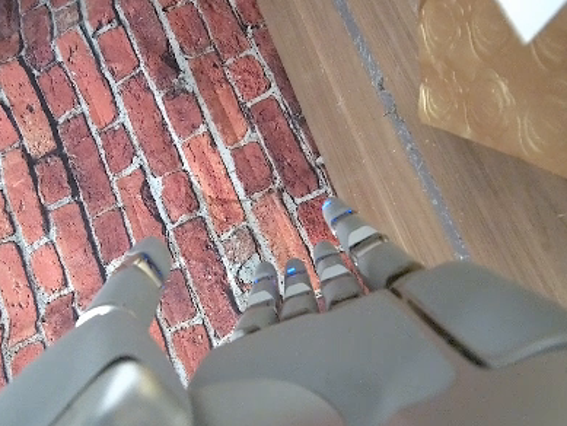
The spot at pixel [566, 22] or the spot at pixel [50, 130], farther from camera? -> spot at pixel [50, 130]
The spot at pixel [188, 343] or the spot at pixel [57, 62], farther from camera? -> spot at pixel [57, 62]
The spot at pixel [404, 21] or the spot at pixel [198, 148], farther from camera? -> spot at pixel [198, 148]
